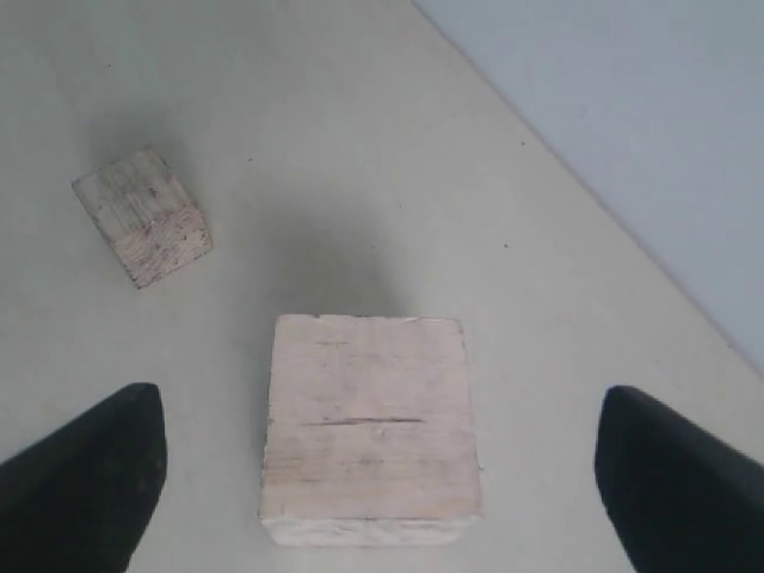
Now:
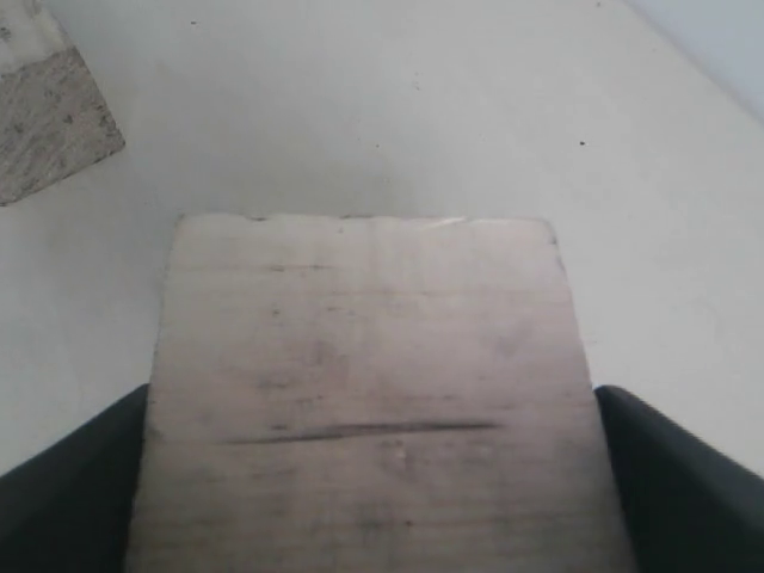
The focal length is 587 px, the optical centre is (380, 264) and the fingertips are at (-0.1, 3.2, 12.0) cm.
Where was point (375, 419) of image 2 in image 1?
[369, 416]
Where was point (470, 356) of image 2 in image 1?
[414, 388]
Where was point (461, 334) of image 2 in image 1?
[411, 377]
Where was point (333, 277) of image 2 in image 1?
[351, 348]
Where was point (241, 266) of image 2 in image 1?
[308, 342]
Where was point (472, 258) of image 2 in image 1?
[419, 339]
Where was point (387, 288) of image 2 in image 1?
[377, 354]
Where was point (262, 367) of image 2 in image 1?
[318, 391]
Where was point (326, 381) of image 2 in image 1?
[347, 398]
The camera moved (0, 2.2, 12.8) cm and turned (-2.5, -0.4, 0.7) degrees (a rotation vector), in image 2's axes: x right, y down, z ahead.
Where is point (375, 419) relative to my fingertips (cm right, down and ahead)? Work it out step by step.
Same point in image 1: (369, 416)
Lens distortion: small
With the camera's turn undone = (369, 416) rotated by (2.5, 0.4, -0.7) degrees = (375, 389)
Disparity in y = 389 - 419 = -30 px
Pixels from centre = 389 - 264 = 125 px
Depth = (focal length * move down - pixels from centre * move ahead) / disparity = (587 * 2.2 - 125 * 12.8) / (-30) = (1291.4 - 1600) / (-30) = -308.6 / (-30) = 10.3 cm
Right of the camera = (x - centre x) * depth / focal length = (375 - 380) * 10.3 / 587 = -0.1 cm
Down from the camera = (y - centre y) * depth / focal length = (419 - 264) * 10.3 / 587 = 2.7 cm
From the fingertips = (right, down, depth) - fingertips = (-0.1, 2.7, 10.3) - (-0.1, 3.2, 12.0) = (0.0, -0.5, -1.7) cm
Between the fingers? maybe
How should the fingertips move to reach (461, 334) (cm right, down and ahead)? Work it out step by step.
Same point in image 1: (411, 377)
Lens distortion: too large to triangulate
Depth: about 11.2 cm
Right of the camera = (x - centre x) * depth / focal length = (461 - 380) * 11.2 / 587 = 1.5 cm
Down from the camera = (y - centre y) * depth / focal length = (334 - 264) * 11.2 / 587 = 1.3 cm
From the fingertips = (right, down, depth) - fingertips = (1.5, 1.3, 11.2) - (-0.1, 3.2, 12.0) = (1.6, -1.9, -0.8) cm
Between the fingers? no
